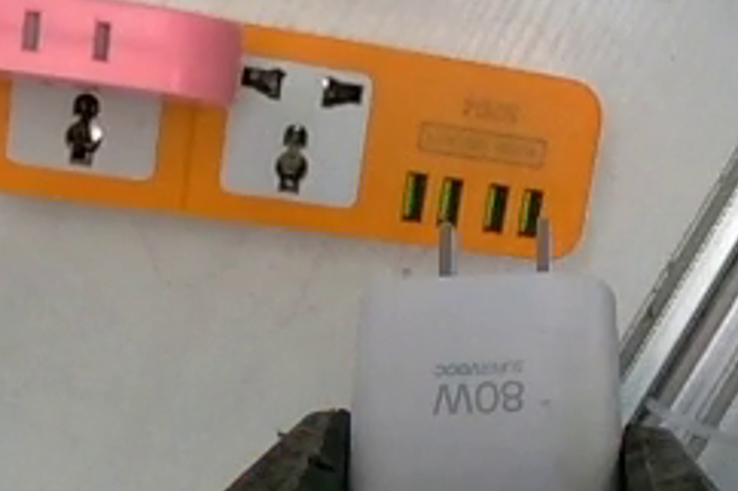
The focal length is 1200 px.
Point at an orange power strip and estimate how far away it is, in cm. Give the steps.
Position in the image: (272, 141)
Edge pixels: (260, 225), (284, 31)
Apparent size = sqrt((284 - 260)^2 + (225 - 31)^2) = 195 px
True size ≈ 4.8 cm
Distance from the camera = focal length * true size / apparent size = 1200 * 4.8 / 195 = 29.5 cm
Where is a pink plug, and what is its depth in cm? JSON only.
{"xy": [68, 38], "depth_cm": 22.7}
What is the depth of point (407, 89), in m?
0.30
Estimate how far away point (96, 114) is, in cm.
28.4
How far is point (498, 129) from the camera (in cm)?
31.1
